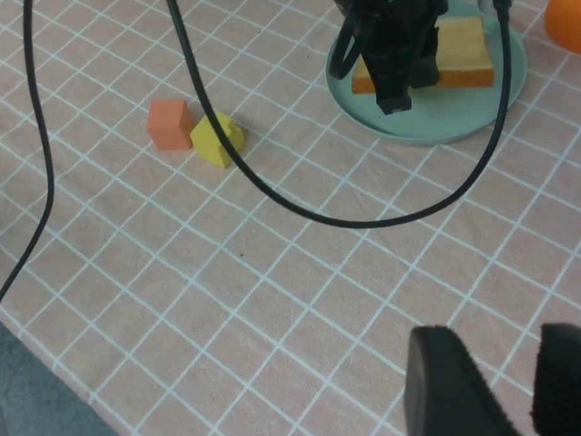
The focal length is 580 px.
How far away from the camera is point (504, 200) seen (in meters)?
0.508

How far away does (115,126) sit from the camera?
2.005 feet

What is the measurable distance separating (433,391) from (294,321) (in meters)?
0.390

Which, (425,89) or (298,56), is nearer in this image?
(425,89)

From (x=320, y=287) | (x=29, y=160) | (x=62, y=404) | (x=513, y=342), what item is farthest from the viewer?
(x=62, y=404)

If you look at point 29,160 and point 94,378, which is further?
point 29,160

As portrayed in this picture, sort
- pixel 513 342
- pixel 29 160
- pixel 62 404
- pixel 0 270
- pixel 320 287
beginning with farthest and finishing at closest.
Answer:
1. pixel 62 404
2. pixel 29 160
3. pixel 0 270
4. pixel 320 287
5. pixel 513 342

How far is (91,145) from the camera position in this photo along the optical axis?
0.601 metres

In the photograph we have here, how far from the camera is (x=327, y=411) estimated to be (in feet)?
1.435

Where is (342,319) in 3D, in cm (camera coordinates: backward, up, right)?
(-47.2, -8.2, 4.2)

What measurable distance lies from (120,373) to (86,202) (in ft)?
0.593

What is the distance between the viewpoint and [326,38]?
2.085 ft

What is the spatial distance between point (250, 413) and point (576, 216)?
0.308 m

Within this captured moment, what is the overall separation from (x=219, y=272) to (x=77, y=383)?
0.149 metres

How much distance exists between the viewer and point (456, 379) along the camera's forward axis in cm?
9.3

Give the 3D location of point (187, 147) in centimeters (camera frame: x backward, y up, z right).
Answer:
(-57.9, 7.1, -10.3)

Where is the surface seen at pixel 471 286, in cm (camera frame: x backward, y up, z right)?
(-47.3, -5.4, 14.4)

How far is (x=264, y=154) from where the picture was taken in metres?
0.566

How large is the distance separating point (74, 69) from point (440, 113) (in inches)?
16.06

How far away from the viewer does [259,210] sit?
1.753 feet

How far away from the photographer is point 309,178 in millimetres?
546

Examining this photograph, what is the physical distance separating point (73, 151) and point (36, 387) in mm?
876

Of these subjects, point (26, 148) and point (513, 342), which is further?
point (26, 148)
